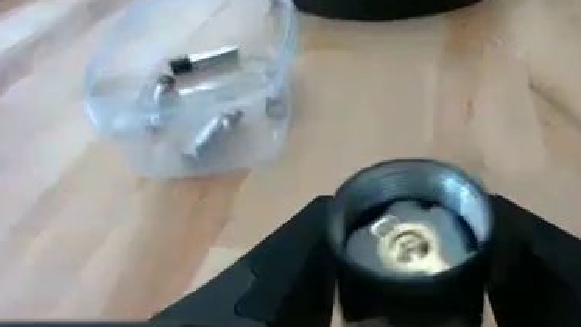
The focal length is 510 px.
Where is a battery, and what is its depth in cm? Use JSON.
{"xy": [411, 214], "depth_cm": 9.0}
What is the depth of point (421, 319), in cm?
8.0
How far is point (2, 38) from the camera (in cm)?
38.0
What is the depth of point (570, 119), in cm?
25.4
